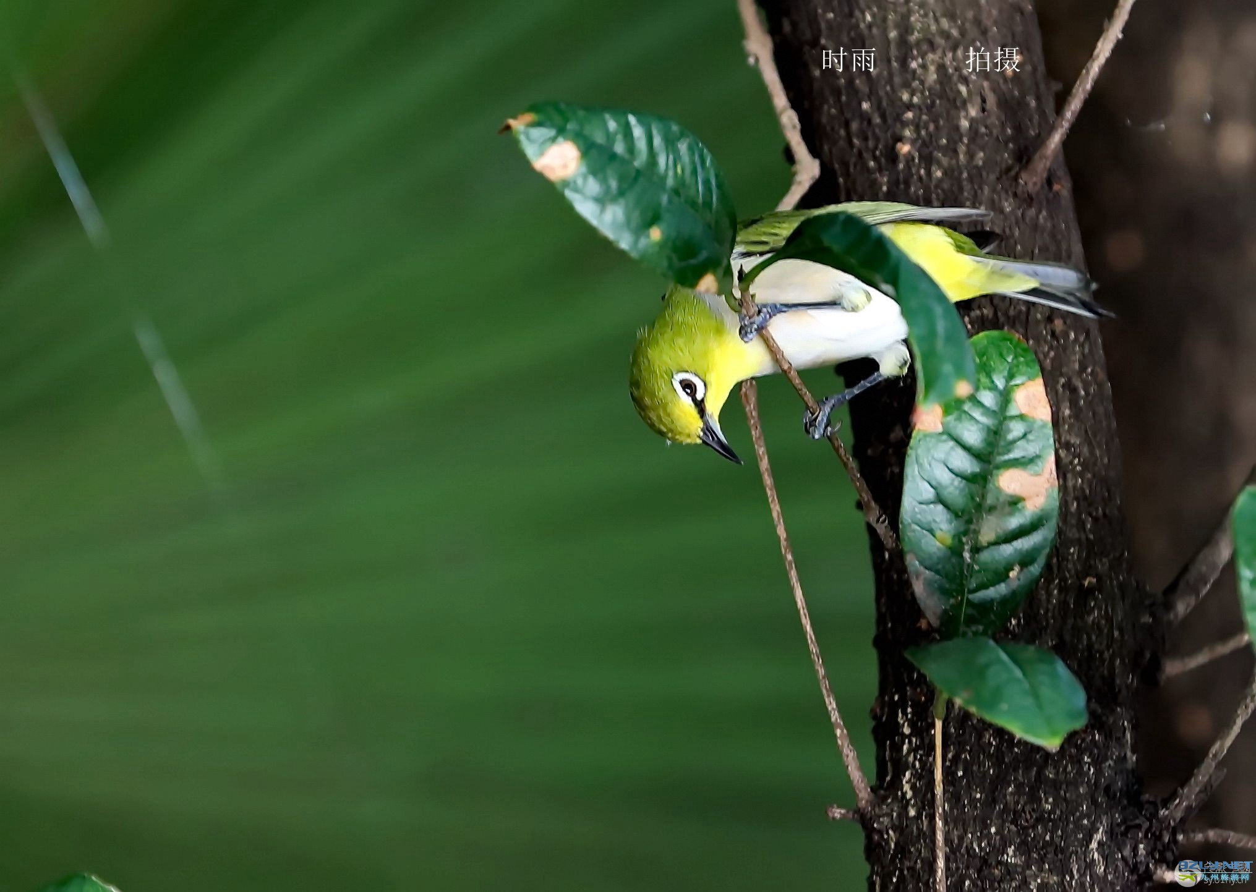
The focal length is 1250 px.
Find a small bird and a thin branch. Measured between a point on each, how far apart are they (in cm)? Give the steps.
Small bird: at (818, 314), depth ≈ 27.5 cm
Thin branch: at (801, 601), depth ≈ 25.4 cm
Difference across the image ≈ 6.1 cm
Depth difference = 27.5 - 25.4 = 2.1 cm
Straight-line distance = √(difference across the image² + depth difference²) = √(6.1² + 2.1²) = 6.5 cm
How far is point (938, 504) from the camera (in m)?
0.238
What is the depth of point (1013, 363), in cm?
23.8
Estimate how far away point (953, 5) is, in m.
0.275
